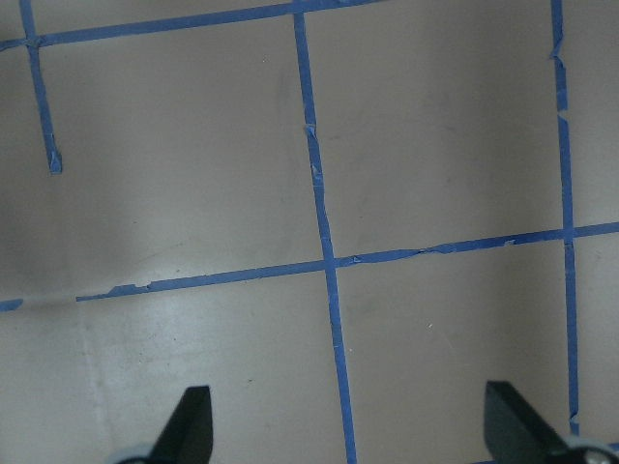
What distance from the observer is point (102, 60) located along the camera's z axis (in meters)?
0.406

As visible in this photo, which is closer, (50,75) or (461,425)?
(50,75)

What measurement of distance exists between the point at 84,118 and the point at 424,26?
324 millimetres

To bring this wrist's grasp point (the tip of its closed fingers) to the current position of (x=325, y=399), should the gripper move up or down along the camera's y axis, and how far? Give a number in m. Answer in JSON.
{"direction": "down", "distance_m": 0.116}

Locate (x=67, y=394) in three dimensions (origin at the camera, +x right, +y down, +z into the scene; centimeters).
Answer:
(-25.1, 16.8, 45.1)

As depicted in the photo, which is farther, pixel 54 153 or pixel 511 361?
pixel 511 361

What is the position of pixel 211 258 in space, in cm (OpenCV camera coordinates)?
(-10.1, 2.9, 43.5)

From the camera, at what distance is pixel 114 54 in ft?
1.331

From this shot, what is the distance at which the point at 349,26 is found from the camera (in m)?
0.408

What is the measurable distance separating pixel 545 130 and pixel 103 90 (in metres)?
0.416

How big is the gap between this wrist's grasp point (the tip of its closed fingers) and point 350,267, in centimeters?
28.3

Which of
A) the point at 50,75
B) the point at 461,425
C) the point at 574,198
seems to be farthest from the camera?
the point at 461,425

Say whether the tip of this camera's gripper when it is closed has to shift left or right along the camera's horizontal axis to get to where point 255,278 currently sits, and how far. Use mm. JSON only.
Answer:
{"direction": "left", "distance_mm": 69}

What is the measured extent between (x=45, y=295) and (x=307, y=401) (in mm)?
280

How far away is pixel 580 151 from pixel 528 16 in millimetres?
136

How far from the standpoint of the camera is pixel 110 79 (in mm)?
409

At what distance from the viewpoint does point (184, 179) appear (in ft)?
1.390

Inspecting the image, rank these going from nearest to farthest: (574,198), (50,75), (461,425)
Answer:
(50,75) → (574,198) → (461,425)

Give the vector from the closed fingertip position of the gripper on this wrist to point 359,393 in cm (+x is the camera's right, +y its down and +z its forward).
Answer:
(3.4, 11.0, 30.0)

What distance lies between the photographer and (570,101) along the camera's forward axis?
0.423 metres

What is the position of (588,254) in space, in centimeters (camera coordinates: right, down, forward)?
(27.3, 2.6, 44.5)

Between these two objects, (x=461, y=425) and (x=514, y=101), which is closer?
(x=514, y=101)

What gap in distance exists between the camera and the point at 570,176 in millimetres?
434

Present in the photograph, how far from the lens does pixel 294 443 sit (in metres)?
0.466

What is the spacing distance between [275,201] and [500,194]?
0.717 feet

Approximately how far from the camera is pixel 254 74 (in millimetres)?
412

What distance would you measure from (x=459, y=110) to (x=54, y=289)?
0.427 metres
